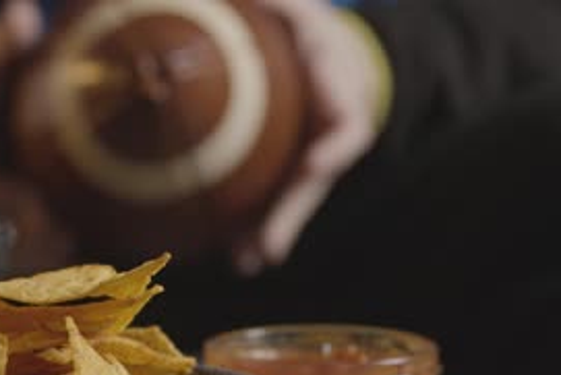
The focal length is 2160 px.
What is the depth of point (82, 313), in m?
0.561
